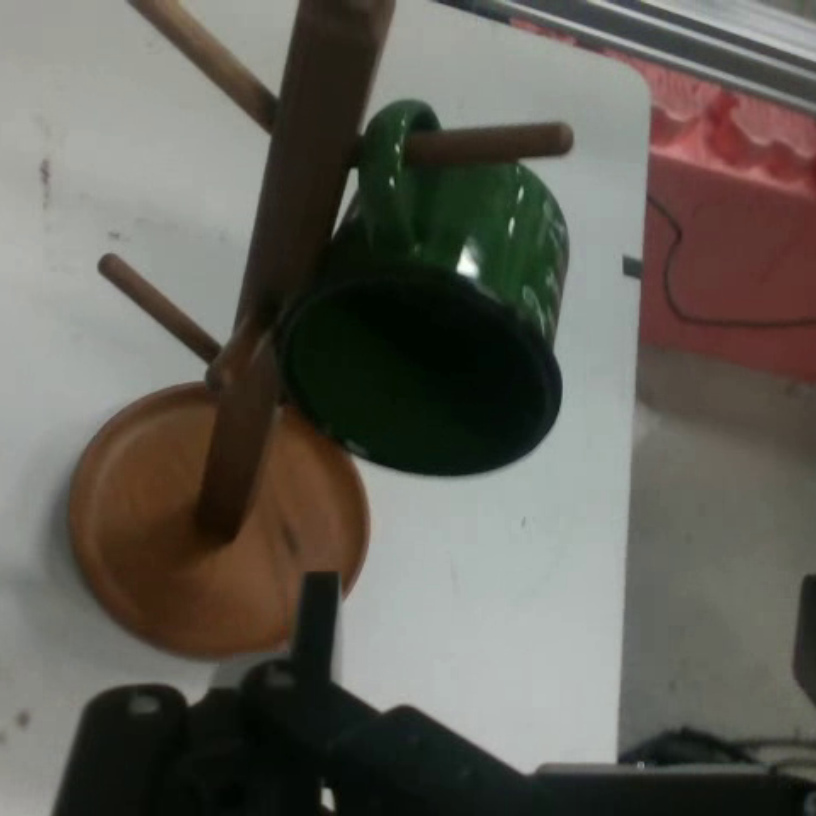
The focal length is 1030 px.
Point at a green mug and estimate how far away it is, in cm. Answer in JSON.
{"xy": [417, 357], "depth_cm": 36.7}
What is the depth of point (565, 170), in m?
0.722
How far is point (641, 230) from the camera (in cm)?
70.7
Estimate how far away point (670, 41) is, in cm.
98.8
